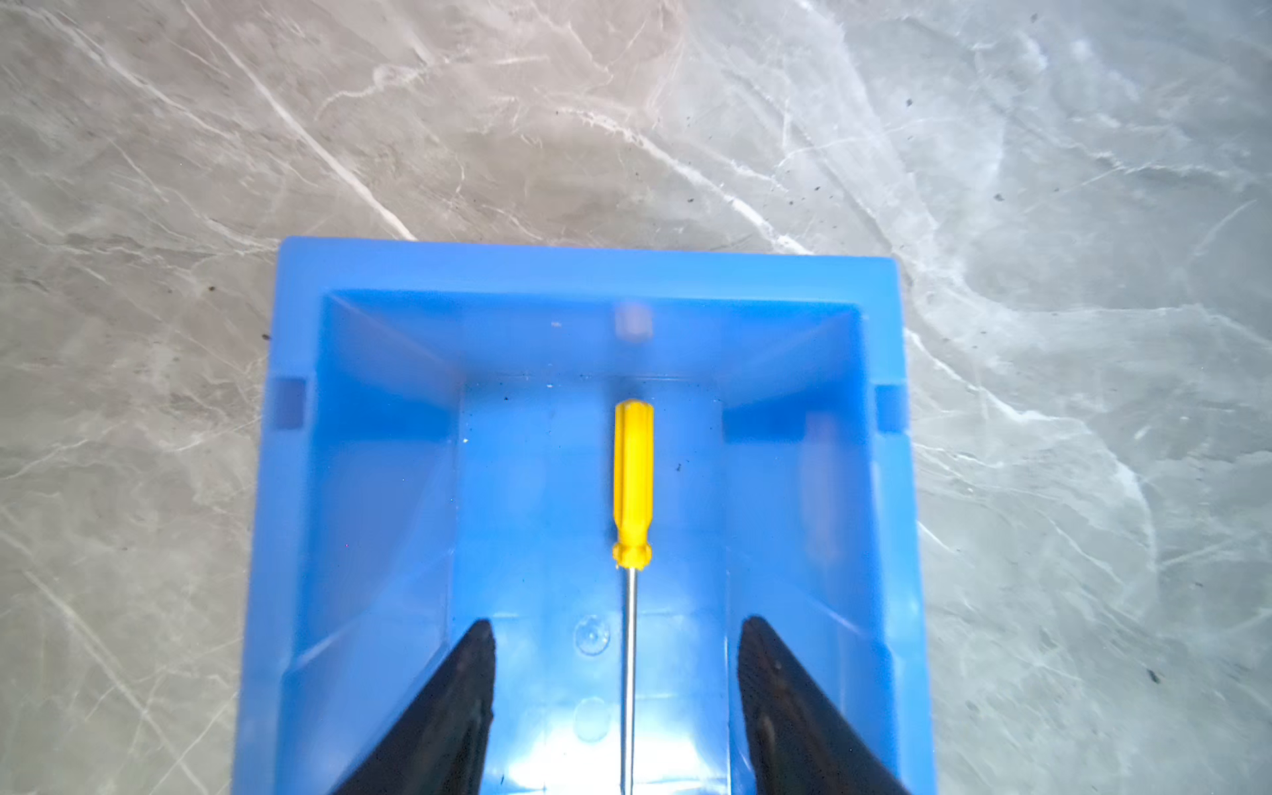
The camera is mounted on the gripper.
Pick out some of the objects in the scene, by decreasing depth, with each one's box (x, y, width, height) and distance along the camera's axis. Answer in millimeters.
1. yellow screwdriver: [613, 399, 41, 396], 194 mm
2. blue plastic bin: [234, 238, 701, 557], 180 mm

